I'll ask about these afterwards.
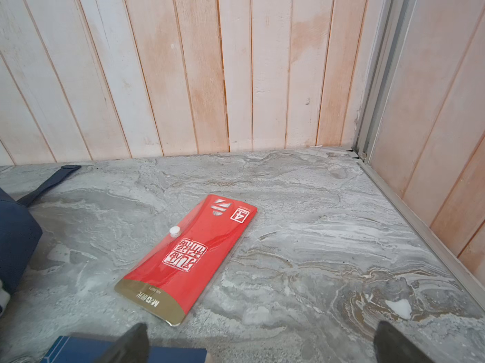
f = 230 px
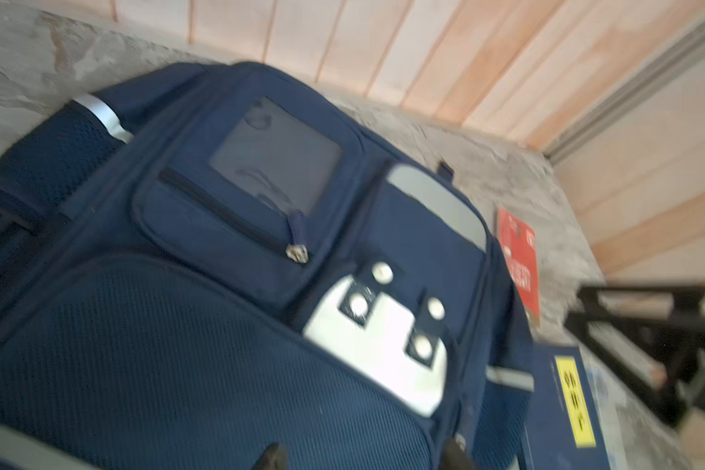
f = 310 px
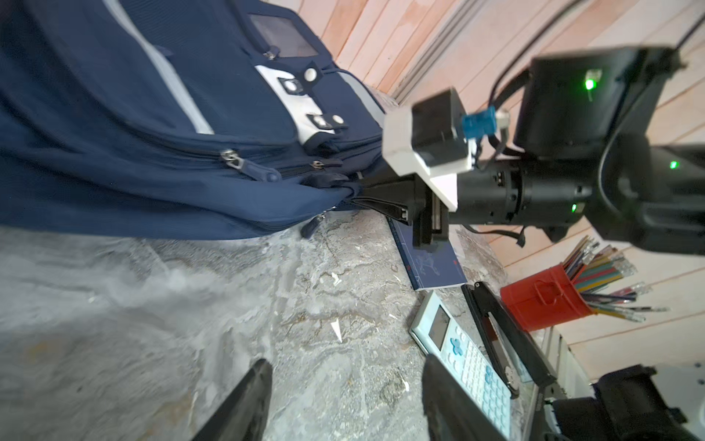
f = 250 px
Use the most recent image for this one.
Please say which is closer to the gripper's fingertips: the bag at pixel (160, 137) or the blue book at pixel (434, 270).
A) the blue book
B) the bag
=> B)
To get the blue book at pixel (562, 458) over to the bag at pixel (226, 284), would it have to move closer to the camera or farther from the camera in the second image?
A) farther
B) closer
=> B)
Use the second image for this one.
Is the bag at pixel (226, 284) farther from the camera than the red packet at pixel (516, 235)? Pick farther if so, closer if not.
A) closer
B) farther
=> A)
